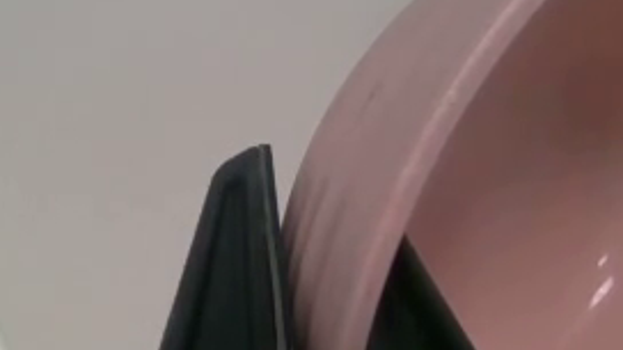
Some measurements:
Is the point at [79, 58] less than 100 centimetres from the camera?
yes
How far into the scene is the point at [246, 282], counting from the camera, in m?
~0.088 metres
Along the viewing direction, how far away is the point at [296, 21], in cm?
~70.1 centimetres
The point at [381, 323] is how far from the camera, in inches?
~3.3 inches
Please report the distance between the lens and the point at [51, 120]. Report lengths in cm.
~54.8 centimetres
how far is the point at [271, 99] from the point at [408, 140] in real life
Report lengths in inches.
~20.6 inches
